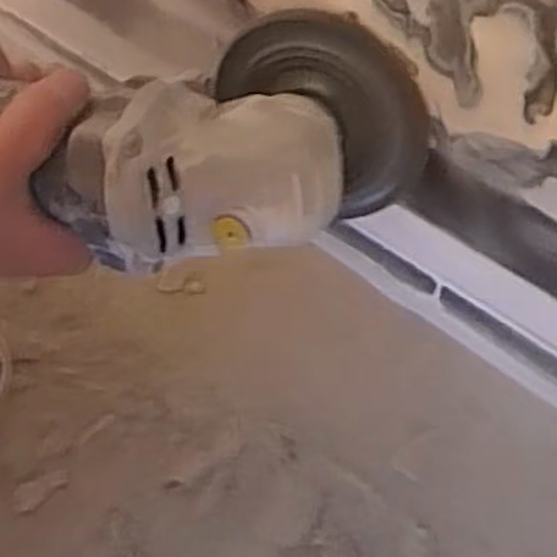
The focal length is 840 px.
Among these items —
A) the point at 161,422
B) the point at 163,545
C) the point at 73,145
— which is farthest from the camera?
the point at 161,422

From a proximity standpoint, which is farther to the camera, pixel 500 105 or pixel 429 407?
pixel 429 407

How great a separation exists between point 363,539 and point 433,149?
370 mm

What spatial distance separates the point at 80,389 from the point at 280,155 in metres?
0.447

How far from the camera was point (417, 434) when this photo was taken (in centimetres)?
69.8

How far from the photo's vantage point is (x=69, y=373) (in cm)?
70.6

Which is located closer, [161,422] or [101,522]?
[101,522]

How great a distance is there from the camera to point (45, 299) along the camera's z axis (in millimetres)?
757

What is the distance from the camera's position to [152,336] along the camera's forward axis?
74.5 cm

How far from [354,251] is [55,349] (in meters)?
0.348

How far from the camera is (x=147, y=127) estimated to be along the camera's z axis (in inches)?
11.79

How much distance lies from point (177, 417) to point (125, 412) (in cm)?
4.3

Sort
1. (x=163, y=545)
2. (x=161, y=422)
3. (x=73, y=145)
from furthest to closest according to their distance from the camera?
(x=161, y=422) → (x=163, y=545) → (x=73, y=145)

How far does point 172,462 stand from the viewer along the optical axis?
658 mm

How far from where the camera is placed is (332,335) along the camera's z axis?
75.8 cm

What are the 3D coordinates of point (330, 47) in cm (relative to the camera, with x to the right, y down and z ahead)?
(2.0, -9.3, 33.3)

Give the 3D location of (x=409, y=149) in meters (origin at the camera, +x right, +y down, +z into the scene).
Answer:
(0.053, -0.054, 0.350)

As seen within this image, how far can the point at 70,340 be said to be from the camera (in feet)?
2.392

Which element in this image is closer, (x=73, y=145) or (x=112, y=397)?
(x=73, y=145)

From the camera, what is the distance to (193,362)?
0.730 meters

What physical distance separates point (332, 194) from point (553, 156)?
3.13 inches

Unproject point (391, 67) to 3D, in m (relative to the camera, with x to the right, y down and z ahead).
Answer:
(0.044, -0.083, 0.329)

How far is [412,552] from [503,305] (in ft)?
0.964
